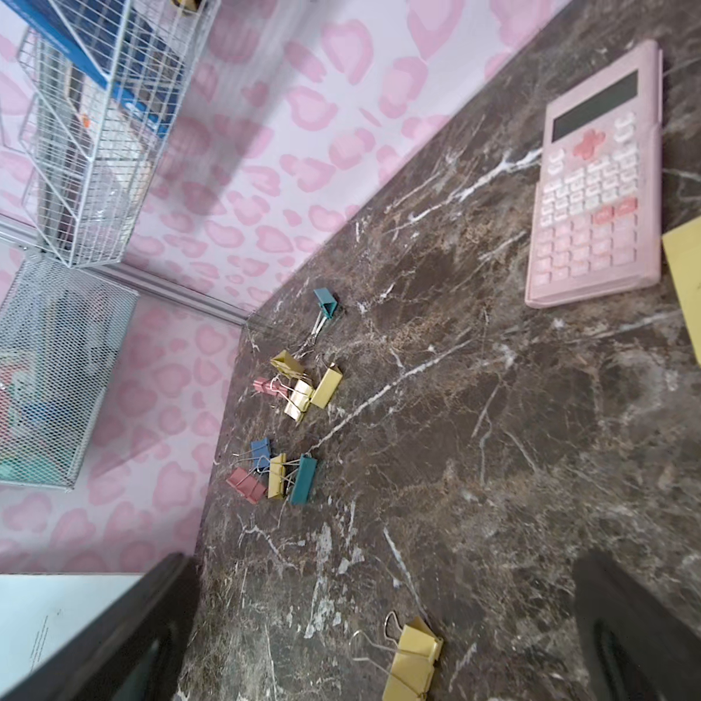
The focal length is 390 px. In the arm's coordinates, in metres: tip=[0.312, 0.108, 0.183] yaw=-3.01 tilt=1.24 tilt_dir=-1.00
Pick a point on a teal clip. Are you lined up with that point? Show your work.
Teal clip: at (306, 471)
Spot straight below the gripper: (665, 599)
Gap right in the picture ≈ -0.340 m
Gap up in the picture ≈ 0.133 m
Picture right, in the arm's axes = (cos(yaw), sin(yaw)) = (cos(-3.01), sin(-3.01)) = (-0.991, -0.131)
Picture up, in the arm's axes = (-sin(yaw), cos(yaw)) = (0.131, -0.991)
Move = gap right × picture right + gap up × picture up = -0.340 × (-0.991, -0.131) + 0.133 × (0.131, -0.991) = (0.354, -0.087) m
Target = tip + move = (0.312, 0.108) + (0.354, -0.087) = (0.666, 0.021) m
Length of the move = √(0.354² + (-0.087)²) = 0.365 m
Lined up (within 0.02 m)? 0.365 ≥ 0.02, so no
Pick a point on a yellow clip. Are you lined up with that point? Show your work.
Yellow clip: at (330, 381)
Spot straight below the gripper: (665, 599)
Gap right in the picture ≈ -0.290 m
Gap up in the picture ≈ 0.225 m
Picture right, in the arm's axes = (cos(yaw), sin(yaw)) = (cos(-3.01), sin(-3.01)) = (-0.991, -0.131)
Picture up, in the arm's axes = (-sin(yaw), cos(yaw)) = (0.131, -0.991)
Move = gap right × picture right + gap up × picture up = -0.290 × (-0.991, -0.131) + 0.225 × (0.131, -0.991) = (0.317, -0.185) m
Target = tip + move = (0.312, 0.108) + (0.317, -0.185) = (0.629, -0.077) m
Length of the move = √(0.317² + (-0.185)²) = 0.367 m
Lined up (within 0.02 m)? 0.367 ≥ 0.02, so no
